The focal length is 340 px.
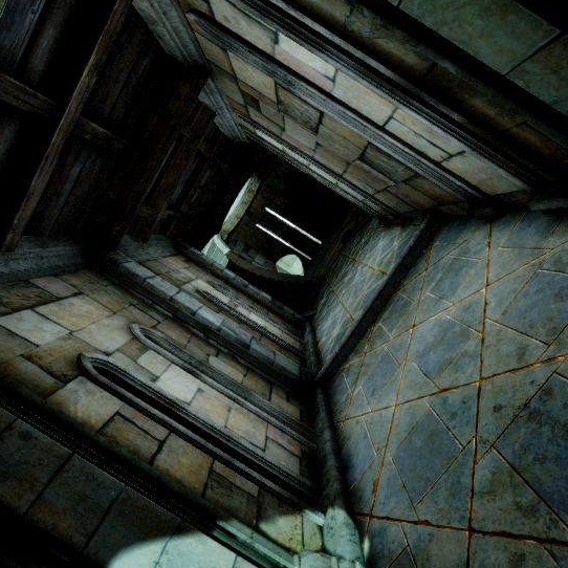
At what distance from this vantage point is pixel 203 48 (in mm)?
4020

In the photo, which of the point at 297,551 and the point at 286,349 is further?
the point at 286,349

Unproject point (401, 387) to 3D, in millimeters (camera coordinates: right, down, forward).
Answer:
(1114, 982, 3277)

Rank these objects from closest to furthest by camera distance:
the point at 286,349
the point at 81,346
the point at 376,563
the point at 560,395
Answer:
the point at 560,395, the point at 376,563, the point at 81,346, the point at 286,349

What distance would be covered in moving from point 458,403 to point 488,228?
76.6 inches

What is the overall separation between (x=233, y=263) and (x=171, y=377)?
9.64m

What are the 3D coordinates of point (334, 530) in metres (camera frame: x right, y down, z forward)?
(0.39, 1.93, 2.67)

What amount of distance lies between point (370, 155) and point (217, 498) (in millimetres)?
3923

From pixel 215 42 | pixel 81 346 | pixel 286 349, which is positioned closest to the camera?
pixel 81 346

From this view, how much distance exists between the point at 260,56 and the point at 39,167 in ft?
7.90

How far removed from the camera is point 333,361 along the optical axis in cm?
508

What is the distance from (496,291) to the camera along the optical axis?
2.85 meters

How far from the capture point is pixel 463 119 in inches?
92.6

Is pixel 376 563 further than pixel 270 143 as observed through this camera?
No

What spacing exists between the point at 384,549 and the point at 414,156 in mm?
3410

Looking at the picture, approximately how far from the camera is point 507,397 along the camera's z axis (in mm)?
2160

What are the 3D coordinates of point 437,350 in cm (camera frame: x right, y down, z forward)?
(137, 60, 311)

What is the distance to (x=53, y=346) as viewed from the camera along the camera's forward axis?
9.27ft

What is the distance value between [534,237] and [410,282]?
1.80 metres

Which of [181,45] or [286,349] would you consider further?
[286,349]

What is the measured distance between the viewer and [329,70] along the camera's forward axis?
9.30ft

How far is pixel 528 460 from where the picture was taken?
1825 millimetres

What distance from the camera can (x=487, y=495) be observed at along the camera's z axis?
191 centimetres
